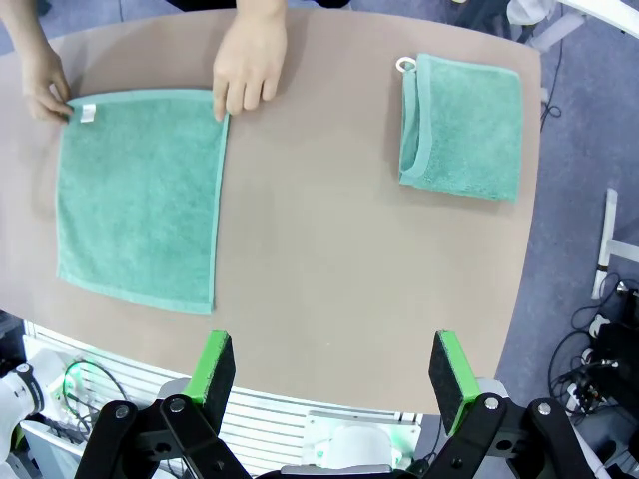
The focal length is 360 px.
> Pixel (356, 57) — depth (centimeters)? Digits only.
46.0
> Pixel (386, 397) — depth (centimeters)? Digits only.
53.0
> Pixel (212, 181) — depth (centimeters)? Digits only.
50.4
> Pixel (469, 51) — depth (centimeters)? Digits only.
44.1
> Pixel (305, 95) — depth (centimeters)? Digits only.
47.5
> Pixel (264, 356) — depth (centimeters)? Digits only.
54.0
